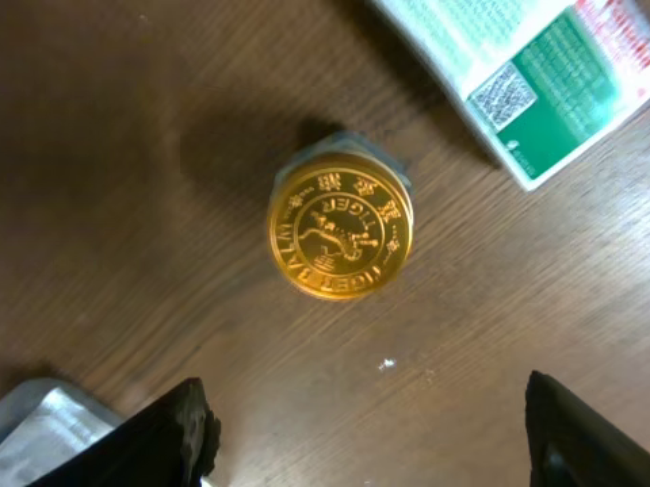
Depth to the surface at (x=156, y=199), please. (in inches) 6.8 inches.
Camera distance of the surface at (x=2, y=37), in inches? 6.1 inches.
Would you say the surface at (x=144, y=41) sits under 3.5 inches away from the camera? No.
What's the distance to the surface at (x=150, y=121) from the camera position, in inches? 6.3 inches.
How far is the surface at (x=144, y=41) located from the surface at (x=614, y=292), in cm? 20.2 centimetres.
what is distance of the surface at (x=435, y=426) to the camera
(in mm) 205 millimetres.
